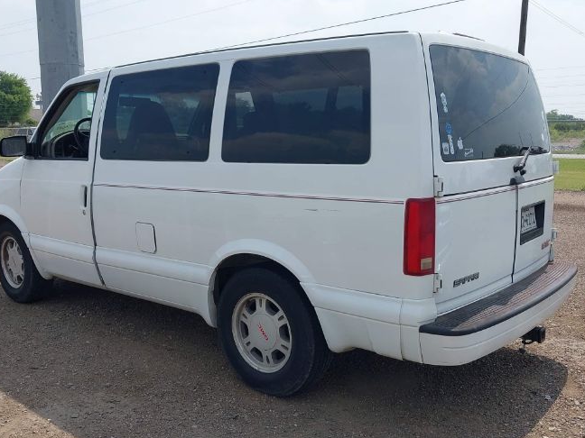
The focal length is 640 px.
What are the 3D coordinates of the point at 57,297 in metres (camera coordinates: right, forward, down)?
(-2.40, 6.44, 0.81)

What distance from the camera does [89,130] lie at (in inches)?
220

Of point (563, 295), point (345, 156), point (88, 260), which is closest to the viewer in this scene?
point (345, 156)

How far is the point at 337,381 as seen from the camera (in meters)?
4.44

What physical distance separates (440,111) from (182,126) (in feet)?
6.11

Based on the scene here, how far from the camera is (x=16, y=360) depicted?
15.9ft

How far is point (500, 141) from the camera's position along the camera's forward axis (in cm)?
405

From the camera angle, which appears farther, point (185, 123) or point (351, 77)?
point (185, 123)

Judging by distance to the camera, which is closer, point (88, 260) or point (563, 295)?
point (563, 295)

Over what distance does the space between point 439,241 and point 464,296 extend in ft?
1.54

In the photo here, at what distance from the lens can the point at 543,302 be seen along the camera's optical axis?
4062 mm

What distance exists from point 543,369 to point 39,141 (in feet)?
15.2

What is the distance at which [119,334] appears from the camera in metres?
5.42

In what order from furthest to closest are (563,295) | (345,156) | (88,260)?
(88,260), (563,295), (345,156)

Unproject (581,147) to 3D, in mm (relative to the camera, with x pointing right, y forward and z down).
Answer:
(10964, 24758, -2710)

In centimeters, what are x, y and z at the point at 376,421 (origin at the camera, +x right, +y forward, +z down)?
(52, 390, 124)

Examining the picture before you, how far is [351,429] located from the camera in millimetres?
3799

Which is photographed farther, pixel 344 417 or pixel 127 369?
pixel 127 369

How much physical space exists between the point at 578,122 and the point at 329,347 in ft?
48.6

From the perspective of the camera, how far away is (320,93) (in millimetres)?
3802

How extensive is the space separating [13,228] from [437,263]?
440cm

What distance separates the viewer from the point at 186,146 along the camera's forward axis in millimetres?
4472

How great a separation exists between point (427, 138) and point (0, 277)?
4.87 meters
